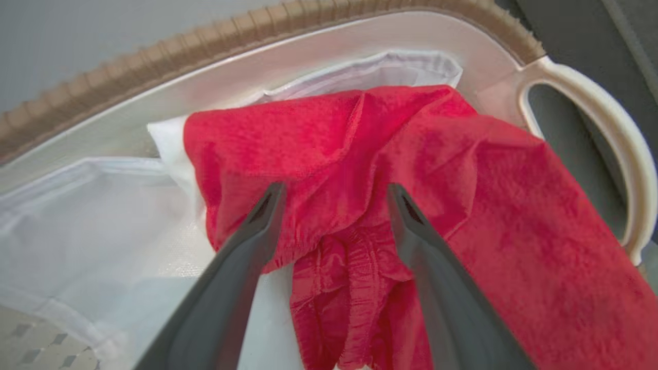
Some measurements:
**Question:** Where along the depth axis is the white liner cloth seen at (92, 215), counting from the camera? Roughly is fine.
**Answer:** It's 11 centimetres away.

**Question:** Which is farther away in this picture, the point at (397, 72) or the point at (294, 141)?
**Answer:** That would be the point at (397, 72).

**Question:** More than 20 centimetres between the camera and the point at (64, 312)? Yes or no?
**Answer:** no

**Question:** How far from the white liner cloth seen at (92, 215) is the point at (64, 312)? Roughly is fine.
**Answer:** It comes to 6 centimetres.

